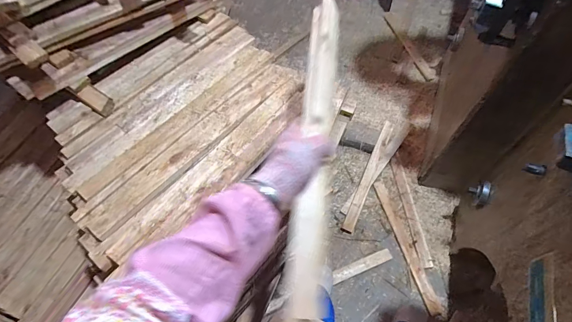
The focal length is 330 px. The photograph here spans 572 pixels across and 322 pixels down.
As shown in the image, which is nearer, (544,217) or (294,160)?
(294,160)

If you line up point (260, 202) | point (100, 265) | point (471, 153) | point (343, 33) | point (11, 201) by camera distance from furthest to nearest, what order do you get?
point (343, 33), point (471, 153), point (11, 201), point (100, 265), point (260, 202)

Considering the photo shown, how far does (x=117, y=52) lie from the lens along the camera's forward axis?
78.4 cm

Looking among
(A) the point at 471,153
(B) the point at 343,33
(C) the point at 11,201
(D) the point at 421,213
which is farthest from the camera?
(B) the point at 343,33

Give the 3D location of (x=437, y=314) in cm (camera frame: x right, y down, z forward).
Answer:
(48.2, 48.7, 99.6)

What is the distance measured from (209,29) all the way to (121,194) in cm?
47.6

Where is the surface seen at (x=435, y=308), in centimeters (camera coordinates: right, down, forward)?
(47.7, 47.1, 100.6)

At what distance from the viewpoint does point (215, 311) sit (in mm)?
354

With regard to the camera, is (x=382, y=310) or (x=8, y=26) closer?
(x=8, y=26)

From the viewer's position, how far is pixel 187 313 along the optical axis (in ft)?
1.043

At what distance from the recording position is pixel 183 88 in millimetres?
749

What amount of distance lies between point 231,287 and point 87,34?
2.061ft

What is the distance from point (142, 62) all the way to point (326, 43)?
19.01 inches

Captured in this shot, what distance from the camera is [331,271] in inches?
41.52

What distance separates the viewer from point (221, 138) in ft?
2.189

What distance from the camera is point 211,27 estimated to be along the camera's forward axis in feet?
2.858

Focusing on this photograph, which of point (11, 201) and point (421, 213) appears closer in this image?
point (11, 201)

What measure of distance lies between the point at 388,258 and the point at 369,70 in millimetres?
861

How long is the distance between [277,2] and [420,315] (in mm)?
1562

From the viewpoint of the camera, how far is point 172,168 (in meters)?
0.633

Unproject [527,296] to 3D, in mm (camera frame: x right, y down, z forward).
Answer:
(491, 275, 626)

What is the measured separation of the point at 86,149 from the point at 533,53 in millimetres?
1036

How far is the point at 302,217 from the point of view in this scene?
0.438 metres
